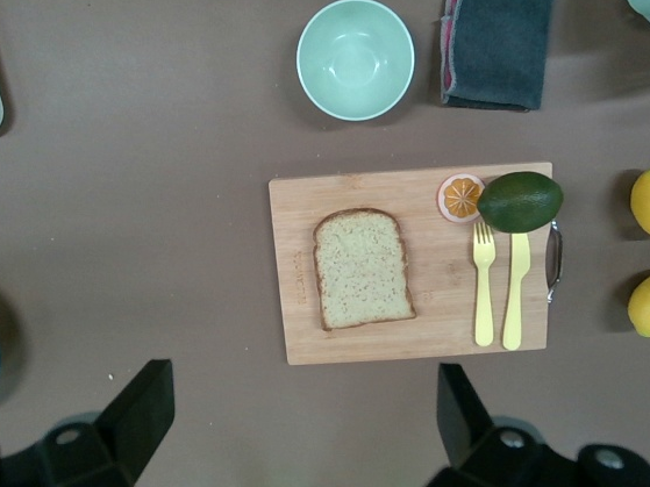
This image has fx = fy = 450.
distance, fingertips to the orange slice located at [461, 190] (cm) = 39.6
pre-approach gripper alignment for the green avocado (cm) = 20.2 right, 3.3 up
gripper lateral delta to the bread slice located at [361, 249] (cm) = 4.1 right
gripper tip distance to the cutting board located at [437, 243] (cm) = 39.5
